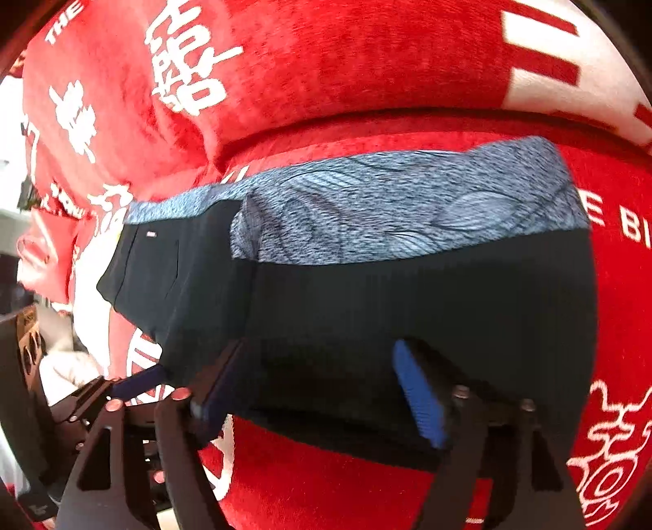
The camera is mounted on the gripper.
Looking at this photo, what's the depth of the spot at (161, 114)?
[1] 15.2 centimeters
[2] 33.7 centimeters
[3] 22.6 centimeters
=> 3
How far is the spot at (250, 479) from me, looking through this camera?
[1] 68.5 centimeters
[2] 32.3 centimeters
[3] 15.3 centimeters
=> 3
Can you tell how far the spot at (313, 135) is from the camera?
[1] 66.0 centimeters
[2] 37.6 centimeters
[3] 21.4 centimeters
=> 3
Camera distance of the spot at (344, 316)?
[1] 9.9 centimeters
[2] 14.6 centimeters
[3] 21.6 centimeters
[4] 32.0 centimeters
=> 2
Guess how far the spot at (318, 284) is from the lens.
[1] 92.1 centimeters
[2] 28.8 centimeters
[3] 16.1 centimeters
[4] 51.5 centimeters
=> 3
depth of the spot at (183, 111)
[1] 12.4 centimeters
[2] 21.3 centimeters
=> 2
